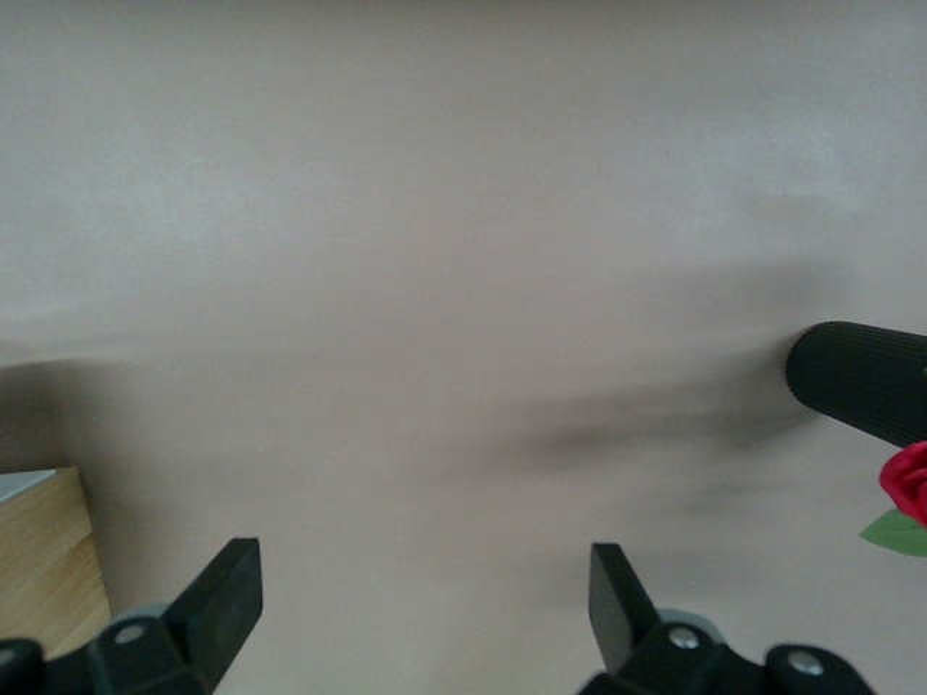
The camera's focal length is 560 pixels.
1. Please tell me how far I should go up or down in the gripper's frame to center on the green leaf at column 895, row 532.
Down by 104 mm.
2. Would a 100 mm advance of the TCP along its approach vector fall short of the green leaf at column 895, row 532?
Yes.
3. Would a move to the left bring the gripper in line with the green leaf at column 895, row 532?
No.
